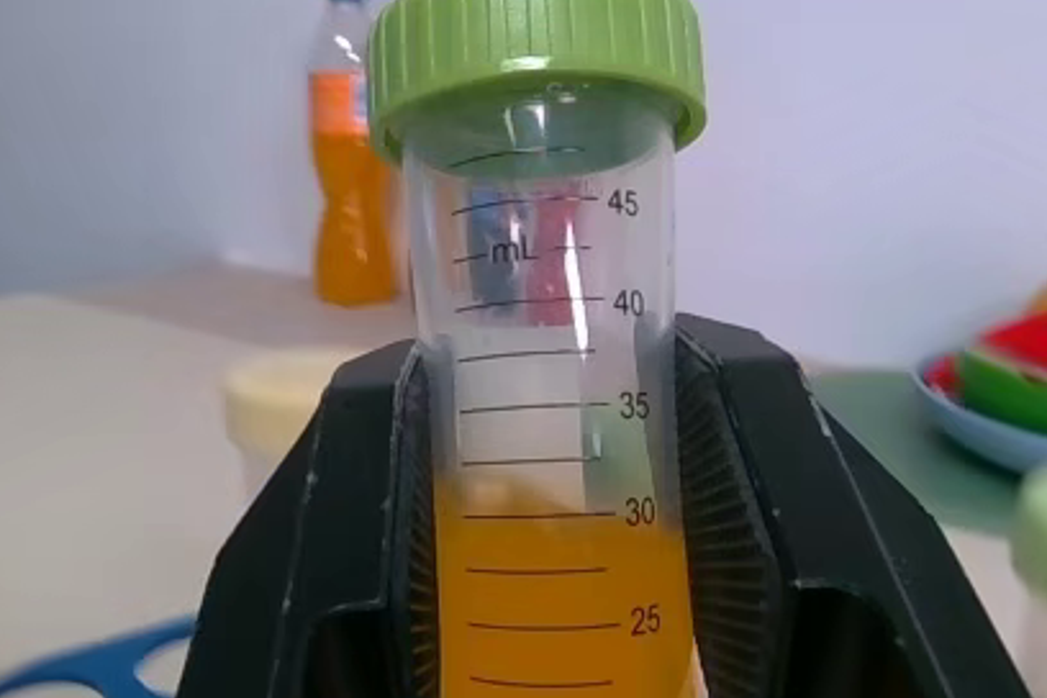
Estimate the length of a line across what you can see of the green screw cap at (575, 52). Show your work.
Actual span: about 3.0 cm
Edge pixels: (367, 63), (698, 46)
Span in pixels = sqrt((698 - 367)^2 + (63 - 46)^2) = 331 px
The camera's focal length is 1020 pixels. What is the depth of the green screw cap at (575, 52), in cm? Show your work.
Depth = focal length * actual span / span in pixels = 1020 * 3.0 / 331 = 9.2 cm
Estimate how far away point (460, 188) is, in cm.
9.2
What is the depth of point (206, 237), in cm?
92.2
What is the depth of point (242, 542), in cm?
7.0
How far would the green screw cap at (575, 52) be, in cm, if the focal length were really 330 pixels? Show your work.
Depth = focal length * actual span / span in pixels = 330 * 3.0 / 331 = 3.0 cm
